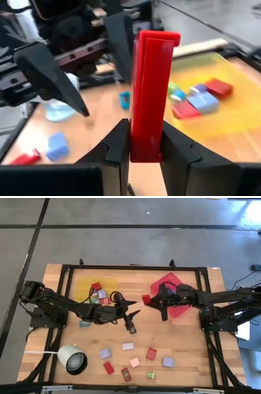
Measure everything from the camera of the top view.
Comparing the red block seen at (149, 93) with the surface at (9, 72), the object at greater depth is the surface at (9, 72).
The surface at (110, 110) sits 19.9 in from the camera.
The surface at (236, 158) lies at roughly 12.4 in from the camera.
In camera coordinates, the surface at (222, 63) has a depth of 19.4 in.
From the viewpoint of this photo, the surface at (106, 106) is 20.8 in away.
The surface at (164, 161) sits 3.4 in from the camera.
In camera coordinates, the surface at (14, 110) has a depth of 95.2 in.
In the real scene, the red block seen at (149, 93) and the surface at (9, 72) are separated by 6.1 in, point to point.
